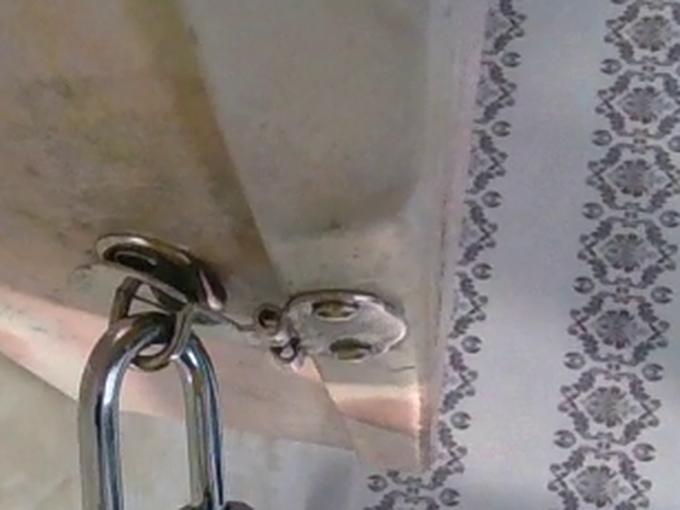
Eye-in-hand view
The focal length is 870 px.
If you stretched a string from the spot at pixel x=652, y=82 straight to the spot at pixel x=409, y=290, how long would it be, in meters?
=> Approximately 0.701 m.
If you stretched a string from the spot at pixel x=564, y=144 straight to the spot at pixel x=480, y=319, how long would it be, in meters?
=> Approximately 0.156 m.
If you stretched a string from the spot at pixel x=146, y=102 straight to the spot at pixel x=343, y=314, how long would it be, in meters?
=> Approximately 0.037 m.
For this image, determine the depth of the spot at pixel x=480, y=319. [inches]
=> It's roughly 28.0 in from the lens.
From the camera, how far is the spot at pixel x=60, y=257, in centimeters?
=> 10.0 cm.
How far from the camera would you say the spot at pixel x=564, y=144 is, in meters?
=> Around 0.730 m.
